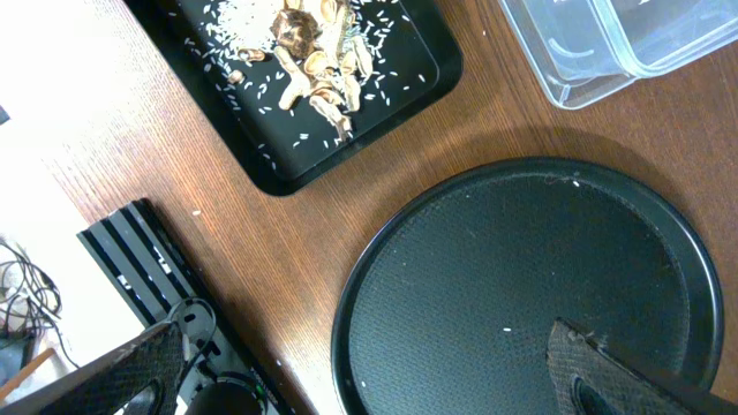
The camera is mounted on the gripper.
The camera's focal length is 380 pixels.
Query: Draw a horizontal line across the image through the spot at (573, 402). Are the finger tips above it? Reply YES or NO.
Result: YES
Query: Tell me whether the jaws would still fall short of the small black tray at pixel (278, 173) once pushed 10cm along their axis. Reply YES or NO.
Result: YES
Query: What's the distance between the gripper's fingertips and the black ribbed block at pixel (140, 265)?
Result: ~31.6cm
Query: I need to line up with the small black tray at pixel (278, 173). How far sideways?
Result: left by 8.1cm
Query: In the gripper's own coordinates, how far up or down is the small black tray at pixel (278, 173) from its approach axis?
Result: down by 4.6cm
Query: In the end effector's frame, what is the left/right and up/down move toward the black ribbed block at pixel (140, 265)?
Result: left by 20.7cm, down by 12.2cm
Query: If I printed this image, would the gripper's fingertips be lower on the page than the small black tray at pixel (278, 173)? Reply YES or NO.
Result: YES
